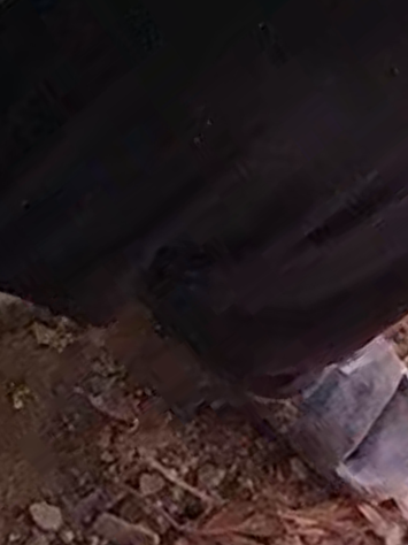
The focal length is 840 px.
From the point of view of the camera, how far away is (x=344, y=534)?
0.690m

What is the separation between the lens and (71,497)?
0.726m

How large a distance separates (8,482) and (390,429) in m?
0.335

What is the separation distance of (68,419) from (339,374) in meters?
0.243

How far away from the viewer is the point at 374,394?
69.2 centimetres

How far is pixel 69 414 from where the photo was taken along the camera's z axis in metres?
0.742

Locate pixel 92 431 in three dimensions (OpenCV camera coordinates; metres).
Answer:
(-0.099, 0.142, 0.735)

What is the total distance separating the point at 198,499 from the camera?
2.288ft

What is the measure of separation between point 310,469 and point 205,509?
9.5 cm

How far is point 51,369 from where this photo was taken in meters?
0.750

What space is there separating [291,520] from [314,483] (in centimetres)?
3.6

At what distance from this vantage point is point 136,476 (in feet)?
2.350

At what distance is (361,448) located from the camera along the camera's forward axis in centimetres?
68.9

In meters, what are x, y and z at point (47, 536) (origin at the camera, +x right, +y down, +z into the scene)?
(-0.137, 0.233, 0.717)

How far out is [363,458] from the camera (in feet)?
2.267

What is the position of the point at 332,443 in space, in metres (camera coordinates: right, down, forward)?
(0.104, 0.139, 0.682)

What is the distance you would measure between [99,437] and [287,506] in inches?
6.85

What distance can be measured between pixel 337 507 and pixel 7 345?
324 mm
